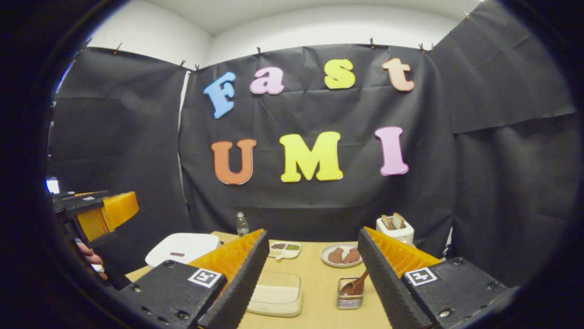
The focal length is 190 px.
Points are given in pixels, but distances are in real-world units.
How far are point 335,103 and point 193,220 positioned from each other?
1.33 m

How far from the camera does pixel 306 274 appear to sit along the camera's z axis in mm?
581

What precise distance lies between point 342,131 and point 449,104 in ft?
2.67

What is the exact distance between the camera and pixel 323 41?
1.15 metres

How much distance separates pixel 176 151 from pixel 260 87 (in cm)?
78.1

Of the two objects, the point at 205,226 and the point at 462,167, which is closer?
the point at 462,167

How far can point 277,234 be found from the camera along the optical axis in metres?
1.03

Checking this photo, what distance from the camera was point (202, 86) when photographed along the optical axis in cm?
116.0

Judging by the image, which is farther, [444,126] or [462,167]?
[444,126]

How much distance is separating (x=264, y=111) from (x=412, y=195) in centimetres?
109.2

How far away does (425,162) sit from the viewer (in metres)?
0.86

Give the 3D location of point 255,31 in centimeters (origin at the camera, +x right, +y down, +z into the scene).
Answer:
(-41.5, -152.1, 133.4)

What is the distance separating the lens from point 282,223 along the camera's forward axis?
1.03m

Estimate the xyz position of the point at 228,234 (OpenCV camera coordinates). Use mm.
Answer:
(-405, 497, 1012)

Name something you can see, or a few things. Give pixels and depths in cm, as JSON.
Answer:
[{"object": "holder", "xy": [348, 294], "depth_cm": 38.1}]

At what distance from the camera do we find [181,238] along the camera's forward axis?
21.49 inches

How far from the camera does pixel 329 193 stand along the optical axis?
99.4 centimetres

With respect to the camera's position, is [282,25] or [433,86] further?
[282,25]
